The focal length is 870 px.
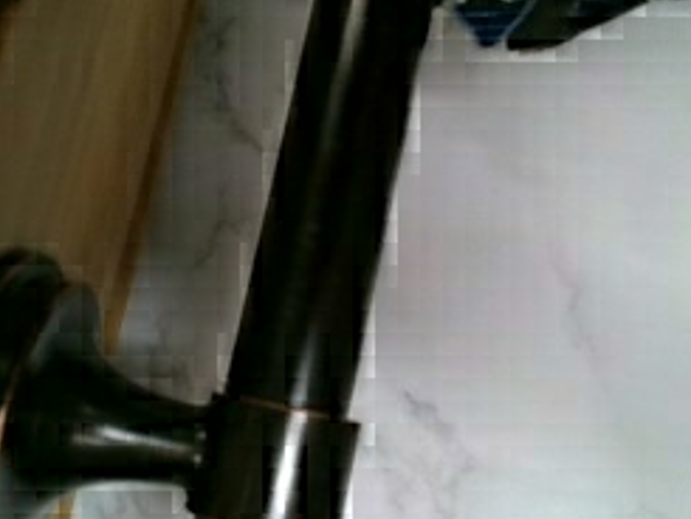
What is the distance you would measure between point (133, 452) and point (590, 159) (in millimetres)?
164

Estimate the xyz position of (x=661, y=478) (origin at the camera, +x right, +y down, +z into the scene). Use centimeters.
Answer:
(8.1, 5.6, 22.7)

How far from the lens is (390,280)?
0.23 metres

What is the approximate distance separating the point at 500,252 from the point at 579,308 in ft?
0.08

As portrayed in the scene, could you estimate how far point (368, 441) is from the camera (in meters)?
0.23

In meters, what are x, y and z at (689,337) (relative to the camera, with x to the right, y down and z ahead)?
(0.091, 0.021, 0.233)

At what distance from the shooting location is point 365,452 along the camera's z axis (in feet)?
0.74

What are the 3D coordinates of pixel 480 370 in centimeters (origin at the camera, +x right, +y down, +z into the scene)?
(3.6, 2.9, 23.0)

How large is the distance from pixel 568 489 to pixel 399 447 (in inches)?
1.75

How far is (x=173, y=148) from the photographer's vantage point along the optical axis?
0.23 meters

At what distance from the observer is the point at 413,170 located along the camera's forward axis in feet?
0.78

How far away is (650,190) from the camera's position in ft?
0.79

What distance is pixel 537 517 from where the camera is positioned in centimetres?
22.3

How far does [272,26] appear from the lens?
0.794ft

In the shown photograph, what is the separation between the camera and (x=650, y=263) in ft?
0.78

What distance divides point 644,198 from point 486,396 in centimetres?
7.0

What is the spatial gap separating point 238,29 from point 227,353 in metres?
0.09
